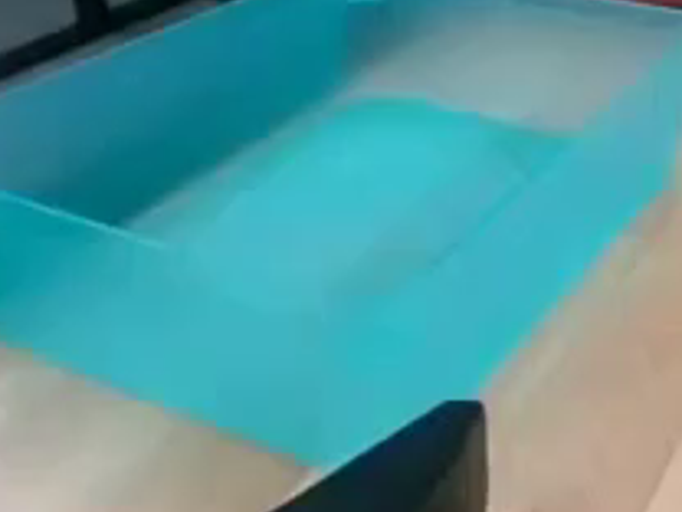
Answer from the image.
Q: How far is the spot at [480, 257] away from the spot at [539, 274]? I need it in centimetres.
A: Just about 5.1 centimetres.
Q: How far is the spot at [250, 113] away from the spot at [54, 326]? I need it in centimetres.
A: Just about 15.2 centimetres.
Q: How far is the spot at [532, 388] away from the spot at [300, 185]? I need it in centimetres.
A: Just about 16.0 centimetres.
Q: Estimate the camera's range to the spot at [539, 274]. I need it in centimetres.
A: 35.6 centimetres from the camera.
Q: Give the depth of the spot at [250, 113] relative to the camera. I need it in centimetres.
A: It's roughly 47.6 centimetres from the lens.
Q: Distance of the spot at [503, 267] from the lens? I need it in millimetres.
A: About 331 millimetres from the camera.
